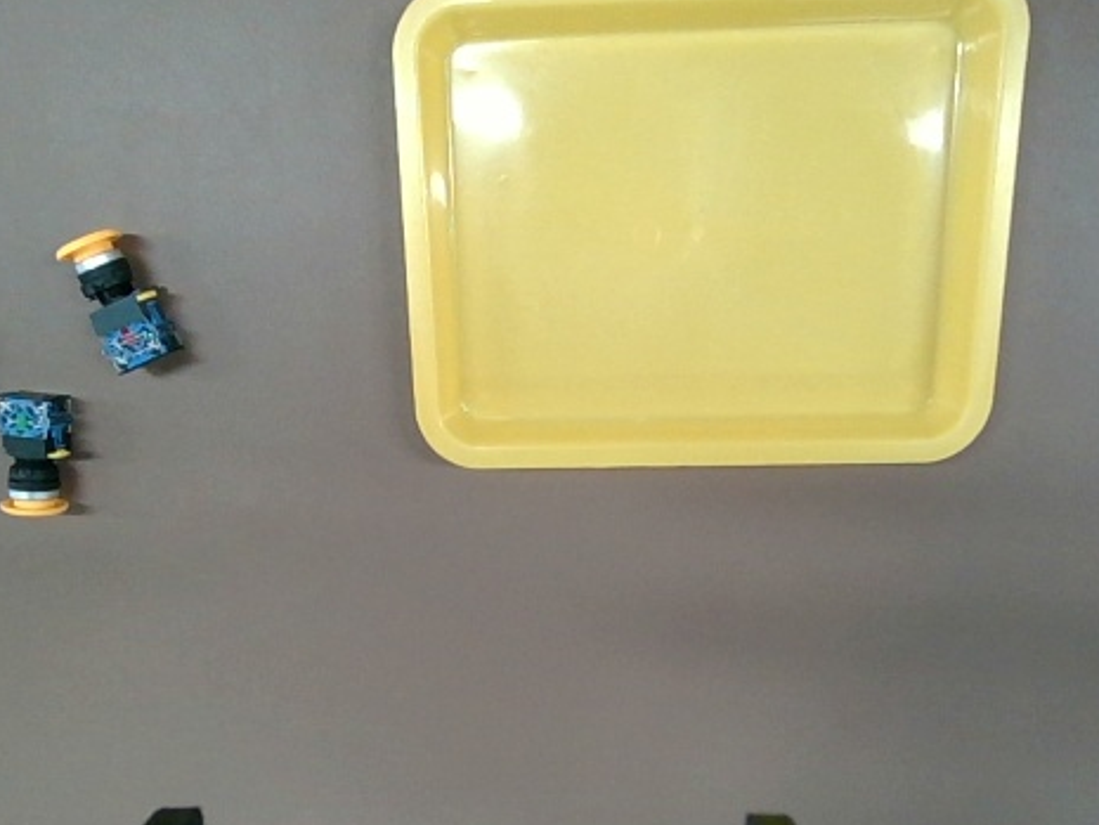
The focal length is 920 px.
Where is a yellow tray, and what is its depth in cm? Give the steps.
Pixel: (424, 211)
Opposite edges: (406, 229), (1013, 207)
Span in pixels = sqrt((1013 - 406)^2 + (229 - 207)^2) = 607 px
True span ≈ 33.5 cm
Distance from the camera = focal length * true span / span in pixels = 920 * 33.5 / 607 = 50.8 cm
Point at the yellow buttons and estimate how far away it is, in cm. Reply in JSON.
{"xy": [29, 457], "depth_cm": 56.5}
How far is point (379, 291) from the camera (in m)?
0.551
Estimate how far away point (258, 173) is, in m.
0.537
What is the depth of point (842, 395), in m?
0.550
